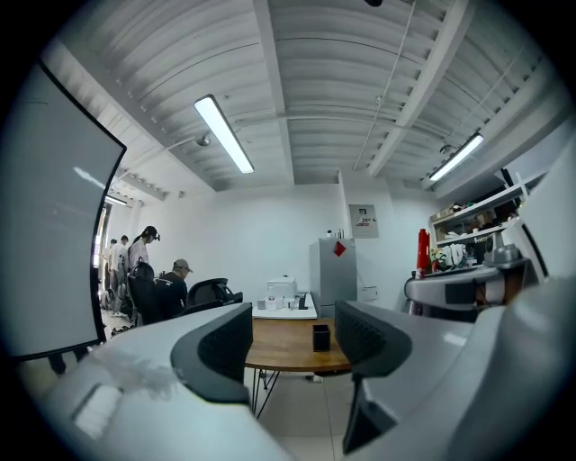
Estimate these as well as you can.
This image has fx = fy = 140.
Say the depth of point (373, 200). (Unit: metres)
Answer: 2.09 meters
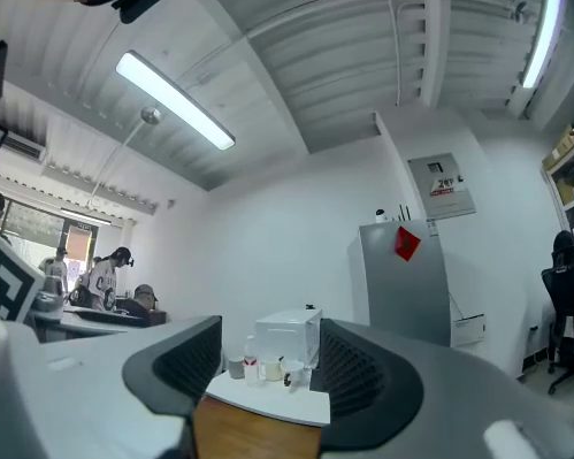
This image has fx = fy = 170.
Say the depth of point (196, 304). (Unit: metres)
Answer: 2.07 meters
